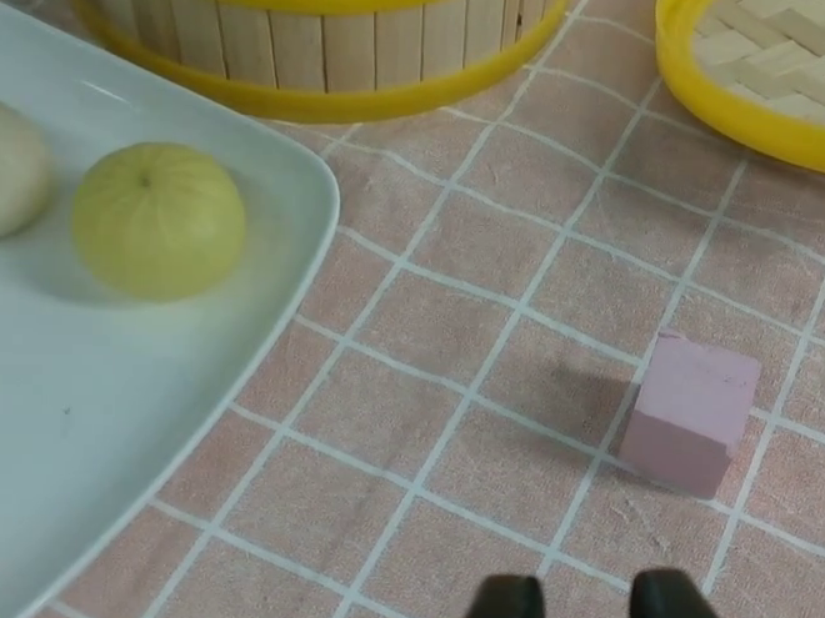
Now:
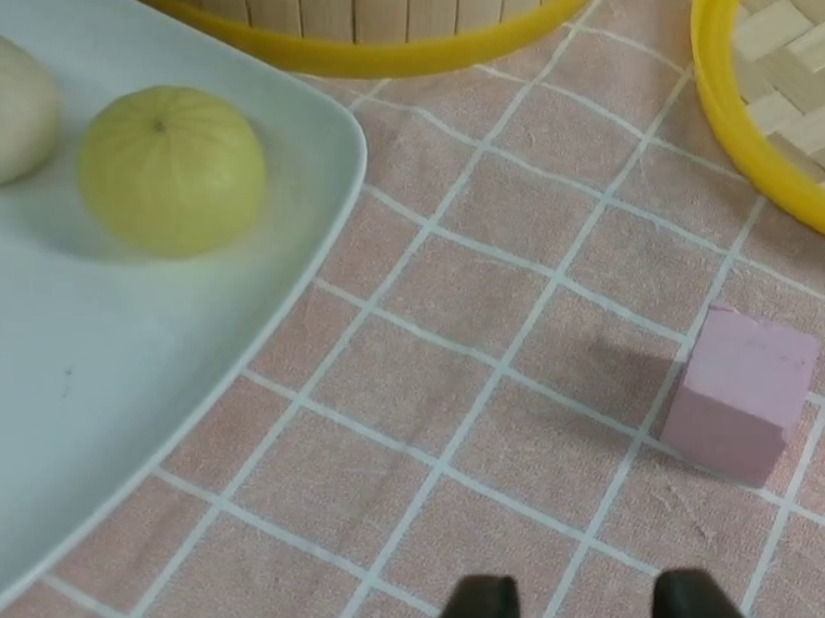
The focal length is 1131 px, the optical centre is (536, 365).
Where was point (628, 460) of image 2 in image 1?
[588, 477]
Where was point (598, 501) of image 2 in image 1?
[561, 516]
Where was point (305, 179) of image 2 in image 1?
[283, 223]
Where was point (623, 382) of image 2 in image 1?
[583, 404]
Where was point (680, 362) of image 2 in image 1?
[636, 384]
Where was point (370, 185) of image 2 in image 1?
[344, 226]
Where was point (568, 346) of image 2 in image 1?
[532, 372]
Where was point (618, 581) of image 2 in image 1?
[580, 590]
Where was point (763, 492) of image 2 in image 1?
[713, 503]
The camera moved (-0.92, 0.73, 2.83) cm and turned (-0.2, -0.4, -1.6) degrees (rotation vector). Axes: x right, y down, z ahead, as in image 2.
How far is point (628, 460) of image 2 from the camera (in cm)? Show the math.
Same point in image 1: (588, 477)
Lens distortion: small
Corrected for the turn = (588, 477) rotated by (0.2, 0.4, 1.6) degrees = (593, 475)
Disparity in x = 593 - 628 = -35 px
Pixels from centre = 593 - 536 = 57 px
Depth = (focal length * move right - pixels from centre * move ahead) / disparity = (1131 * (-0.92) - 57 * 2.83) / (-35) = (-1040.52 - 161.31) / (-35) = -1201.83 / (-35) = 34.3 cm
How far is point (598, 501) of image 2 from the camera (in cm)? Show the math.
Same point in image 1: (561, 516)
Lens distortion: small
Corrected for the turn = (561, 516) rotated by (0.2, 0.4, 1.6) degrees = (565, 513)
Disparity in x = 565 - 598 = -33 px
Pixels from centre = 565 - 536 = 29 px
Depth = (focal length * move right - pixels from centre * move ahead) / disparity = (1131 * (-0.92) - 29 * 2.83) / (-33) = (-1040.52 - 82.07) / (-33) = -1122.59 / (-33) = 34.0 cm
